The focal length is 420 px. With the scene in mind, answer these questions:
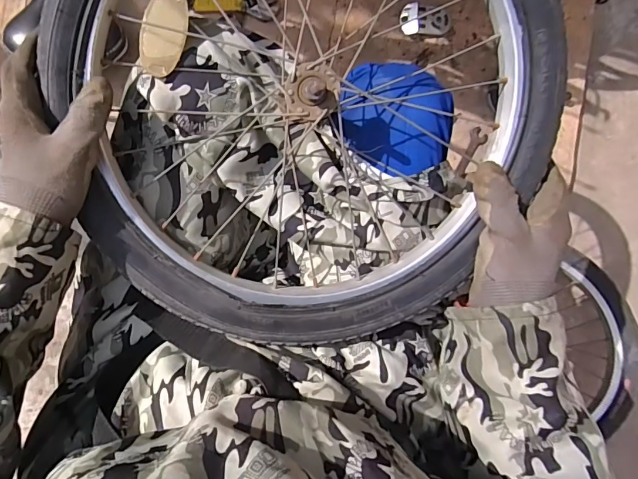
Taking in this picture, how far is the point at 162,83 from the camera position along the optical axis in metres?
0.334

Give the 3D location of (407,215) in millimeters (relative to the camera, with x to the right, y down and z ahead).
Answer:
(77, -23, 393)

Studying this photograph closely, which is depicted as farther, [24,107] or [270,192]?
[270,192]

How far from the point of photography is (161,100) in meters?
0.329

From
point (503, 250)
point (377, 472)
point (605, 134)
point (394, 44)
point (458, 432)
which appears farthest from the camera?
point (605, 134)

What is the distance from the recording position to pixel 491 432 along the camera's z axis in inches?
14.63

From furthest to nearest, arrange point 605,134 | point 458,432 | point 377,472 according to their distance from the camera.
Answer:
point 605,134 → point 458,432 → point 377,472

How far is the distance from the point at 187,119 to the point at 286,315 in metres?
0.188

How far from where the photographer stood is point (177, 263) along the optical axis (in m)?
0.345

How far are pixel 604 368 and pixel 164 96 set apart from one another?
3.054 ft

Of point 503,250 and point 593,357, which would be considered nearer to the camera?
point 503,250

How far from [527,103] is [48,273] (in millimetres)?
401

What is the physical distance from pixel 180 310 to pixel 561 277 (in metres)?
0.823

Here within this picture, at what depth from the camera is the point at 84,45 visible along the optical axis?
0.290 metres

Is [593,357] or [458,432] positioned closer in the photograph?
[458,432]

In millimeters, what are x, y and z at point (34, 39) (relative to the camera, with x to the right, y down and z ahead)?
(-220, -154, 286)

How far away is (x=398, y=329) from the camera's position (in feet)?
1.380

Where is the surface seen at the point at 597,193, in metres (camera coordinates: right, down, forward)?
(0.596, -0.106, 1.000)

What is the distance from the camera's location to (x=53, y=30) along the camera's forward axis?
0.279 meters

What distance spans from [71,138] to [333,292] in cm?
24.7

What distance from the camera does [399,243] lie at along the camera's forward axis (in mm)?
400

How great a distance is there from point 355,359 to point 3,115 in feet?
1.172

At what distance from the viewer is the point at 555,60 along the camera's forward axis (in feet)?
1.146
